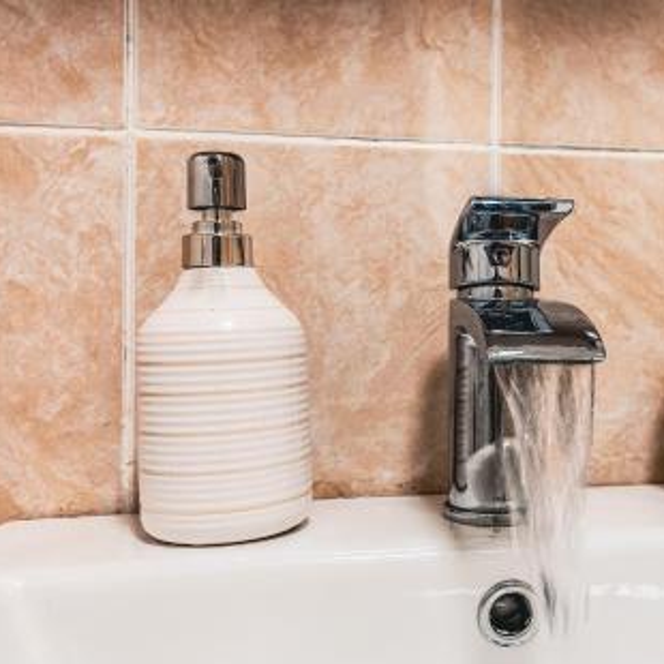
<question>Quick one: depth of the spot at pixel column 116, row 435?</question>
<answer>592 millimetres</answer>
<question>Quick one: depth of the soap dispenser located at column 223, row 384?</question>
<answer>515 millimetres</answer>
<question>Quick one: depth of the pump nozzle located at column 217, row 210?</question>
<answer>532 millimetres</answer>
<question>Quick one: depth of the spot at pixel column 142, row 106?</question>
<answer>589 millimetres</answer>
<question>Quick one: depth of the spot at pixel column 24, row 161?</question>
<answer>581 millimetres</answer>
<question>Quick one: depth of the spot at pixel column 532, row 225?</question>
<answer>540 millimetres</answer>
